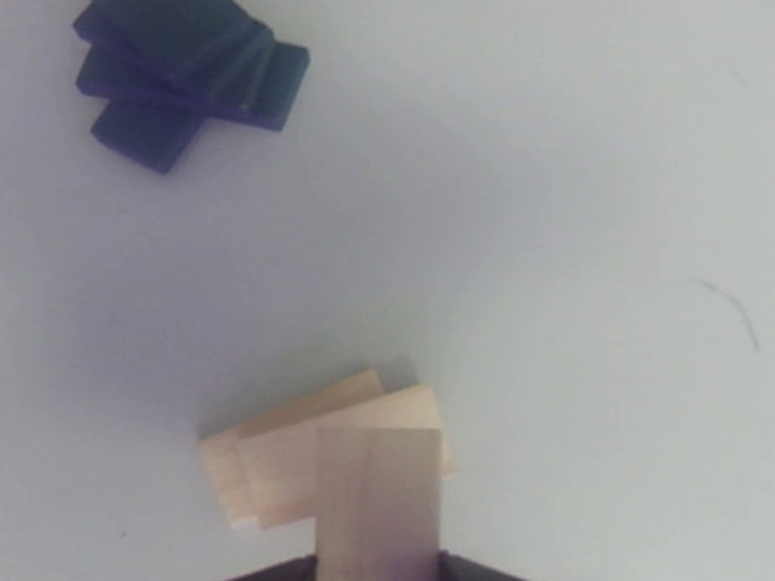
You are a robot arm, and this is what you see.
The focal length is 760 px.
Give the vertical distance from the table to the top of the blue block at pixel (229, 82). 1.0 in
